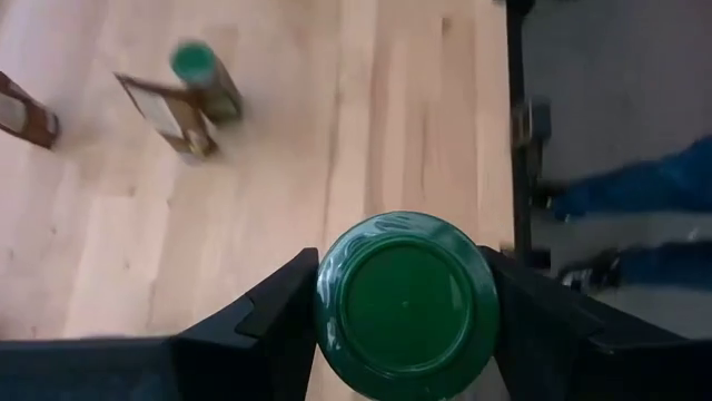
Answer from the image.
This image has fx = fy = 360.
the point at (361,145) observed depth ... 0.46 meters
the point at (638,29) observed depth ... 1.55 meters
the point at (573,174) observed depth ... 1.38 meters
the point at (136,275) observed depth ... 0.42 meters
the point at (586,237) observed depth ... 1.31 meters
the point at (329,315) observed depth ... 0.08 meters
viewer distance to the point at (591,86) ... 1.48 meters
